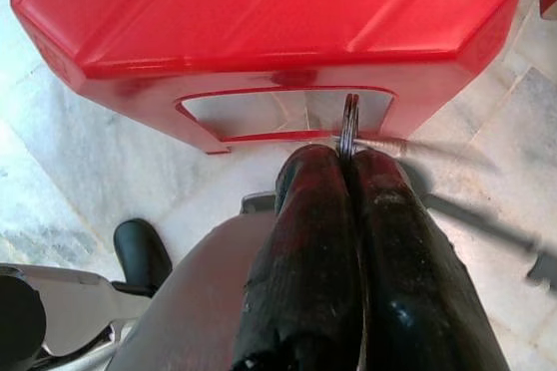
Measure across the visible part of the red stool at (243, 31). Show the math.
Actual span ≈ 24.9 cm
Opposite edges: (27, 31), (506, 31)
Span in pixels = 506 - 27 = 479 px
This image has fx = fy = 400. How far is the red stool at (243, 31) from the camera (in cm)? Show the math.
Distance = focal length * actual span / span in pixels = 400 * 24.9 / 479 = 20.8 cm
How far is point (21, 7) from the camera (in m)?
0.203
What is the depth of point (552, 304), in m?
0.631
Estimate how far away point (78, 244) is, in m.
0.630
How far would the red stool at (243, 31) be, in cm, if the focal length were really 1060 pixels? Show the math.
Distance = focal length * actual span / span in pixels = 1060 * 24.9 / 479 = 55.1 cm
